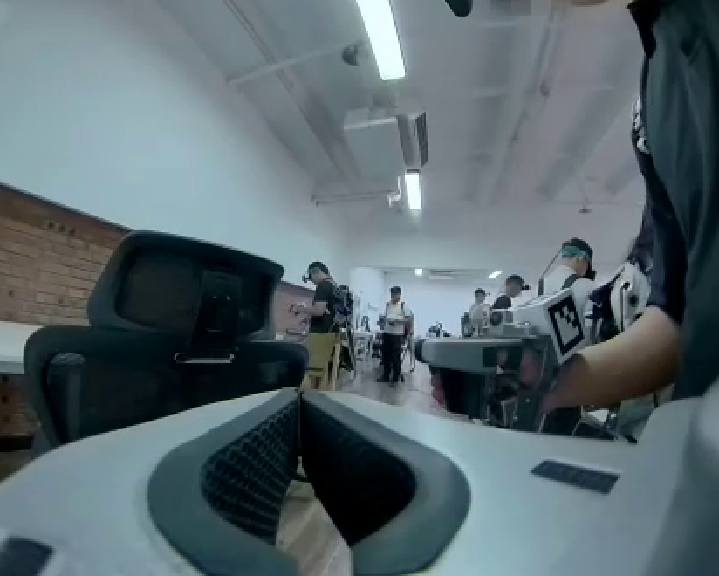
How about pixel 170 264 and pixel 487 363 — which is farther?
pixel 170 264

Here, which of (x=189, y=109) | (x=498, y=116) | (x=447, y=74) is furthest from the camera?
(x=498, y=116)

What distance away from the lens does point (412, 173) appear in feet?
10.191

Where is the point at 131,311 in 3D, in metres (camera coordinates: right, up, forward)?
(-0.348, -0.047, 0.315)

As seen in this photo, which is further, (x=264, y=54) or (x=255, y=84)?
(x=255, y=84)

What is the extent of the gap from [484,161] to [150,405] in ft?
15.086

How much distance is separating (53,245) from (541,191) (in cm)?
625.5

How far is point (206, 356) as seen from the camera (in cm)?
35.0

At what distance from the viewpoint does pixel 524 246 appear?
4654 mm

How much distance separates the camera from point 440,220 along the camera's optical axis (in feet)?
16.220

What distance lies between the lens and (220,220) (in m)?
2.073

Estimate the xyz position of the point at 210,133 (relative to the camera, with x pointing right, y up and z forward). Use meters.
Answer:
(-1.235, 1.330, 1.781)

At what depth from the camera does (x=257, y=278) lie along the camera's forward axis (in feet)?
1.521

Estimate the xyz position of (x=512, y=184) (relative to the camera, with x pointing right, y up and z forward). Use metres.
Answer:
(2.669, 1.682, 4.185)

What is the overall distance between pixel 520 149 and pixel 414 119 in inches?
83.65

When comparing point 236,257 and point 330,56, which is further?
point 330,56

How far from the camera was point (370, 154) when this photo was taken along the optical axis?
2658 mm

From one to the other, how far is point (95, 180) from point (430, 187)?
4.581 meters

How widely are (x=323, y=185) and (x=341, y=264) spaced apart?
1765 millimetres

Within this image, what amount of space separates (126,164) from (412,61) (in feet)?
8.723

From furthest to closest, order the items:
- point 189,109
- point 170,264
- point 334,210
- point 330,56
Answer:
1. point 334,210
2. point 330,56
3. point 189,109
4. point 170,264

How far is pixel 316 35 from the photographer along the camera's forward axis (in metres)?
1.654

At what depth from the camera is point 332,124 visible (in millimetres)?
2857
